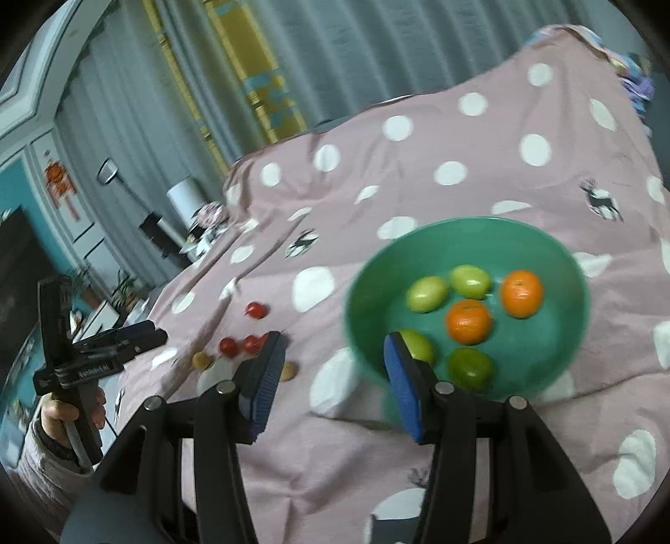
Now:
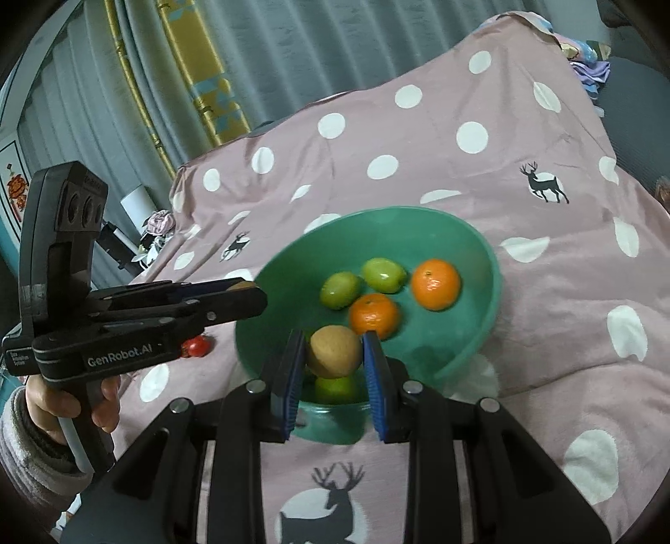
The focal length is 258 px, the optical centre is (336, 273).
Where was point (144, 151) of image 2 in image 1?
[192, 143]
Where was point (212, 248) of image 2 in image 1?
[276, 244]
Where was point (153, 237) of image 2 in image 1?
[203, 229]
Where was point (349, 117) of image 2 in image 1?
[415, 121]
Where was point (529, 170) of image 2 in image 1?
[587, 186]
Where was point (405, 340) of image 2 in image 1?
[496, 345]
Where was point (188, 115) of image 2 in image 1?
[240, 109]
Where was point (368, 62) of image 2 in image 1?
[423, 65]
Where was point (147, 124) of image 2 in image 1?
[196, 117]
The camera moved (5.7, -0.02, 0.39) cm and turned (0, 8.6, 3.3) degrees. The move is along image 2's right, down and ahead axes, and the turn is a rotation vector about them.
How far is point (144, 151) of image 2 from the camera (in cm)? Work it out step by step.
Same point in image 1: (192, 143)
Lens distortion: too large to triangulate
Estimated depth ≈ 98.9 cm
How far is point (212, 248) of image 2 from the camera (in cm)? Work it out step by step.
Same point in image 1: (276, 244)
Lens distortion: too large to triangulate
Estimated depth ≈ 52.3 cm
